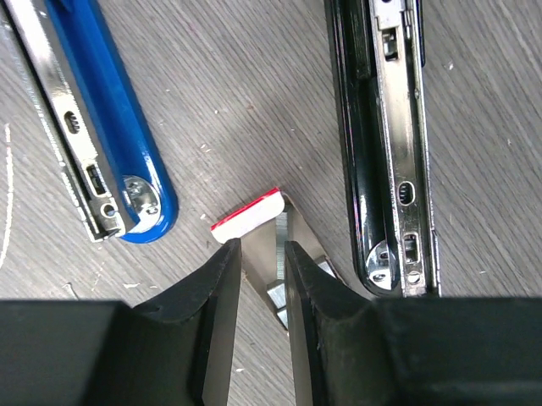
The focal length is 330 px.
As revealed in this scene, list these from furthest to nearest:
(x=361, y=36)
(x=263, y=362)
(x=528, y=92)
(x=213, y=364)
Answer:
(x=263, y=362)
(x=528, y=92)
(x=361, y=36)
(x=213, y=364)

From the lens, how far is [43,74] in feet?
0.40

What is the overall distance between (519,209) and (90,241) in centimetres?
21.5

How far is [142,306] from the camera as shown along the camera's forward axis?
7.5 centimetres

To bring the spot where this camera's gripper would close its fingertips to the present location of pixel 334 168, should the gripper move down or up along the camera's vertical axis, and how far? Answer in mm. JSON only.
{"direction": "up", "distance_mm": 36}

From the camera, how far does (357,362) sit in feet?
0.14

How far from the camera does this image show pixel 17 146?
158 millimetres

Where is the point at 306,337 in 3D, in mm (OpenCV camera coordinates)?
(8, 26, 67)

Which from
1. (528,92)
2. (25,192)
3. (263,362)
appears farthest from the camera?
(263,362)

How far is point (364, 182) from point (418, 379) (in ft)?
0.40

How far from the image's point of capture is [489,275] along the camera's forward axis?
0.17m

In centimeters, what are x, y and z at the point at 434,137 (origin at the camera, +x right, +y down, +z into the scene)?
(7.7, -3.2, 15.1)

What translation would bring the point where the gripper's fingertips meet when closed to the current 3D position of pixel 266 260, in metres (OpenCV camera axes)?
(0.002, 0.010, 0.020)

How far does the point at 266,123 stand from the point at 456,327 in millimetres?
131

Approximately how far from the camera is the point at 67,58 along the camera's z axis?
0.13 meters

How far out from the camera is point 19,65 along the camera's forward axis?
123mm

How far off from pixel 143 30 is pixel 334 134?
95mm

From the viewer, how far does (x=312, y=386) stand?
69 mm

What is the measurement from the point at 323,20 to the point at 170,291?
12.3 centimetres

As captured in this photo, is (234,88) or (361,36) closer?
(361,36)

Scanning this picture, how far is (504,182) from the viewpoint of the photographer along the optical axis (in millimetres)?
156

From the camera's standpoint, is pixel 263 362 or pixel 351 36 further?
pixel 263 362

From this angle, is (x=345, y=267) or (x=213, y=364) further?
(x=345, y=267)

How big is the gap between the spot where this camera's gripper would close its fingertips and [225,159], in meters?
0.04

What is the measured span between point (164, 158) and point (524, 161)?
168mm

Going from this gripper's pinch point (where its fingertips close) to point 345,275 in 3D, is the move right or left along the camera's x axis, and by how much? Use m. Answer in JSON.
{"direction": "right", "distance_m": 0.043}

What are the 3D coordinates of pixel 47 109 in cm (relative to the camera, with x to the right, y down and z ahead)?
(-8.4, -3.8, 12.7)
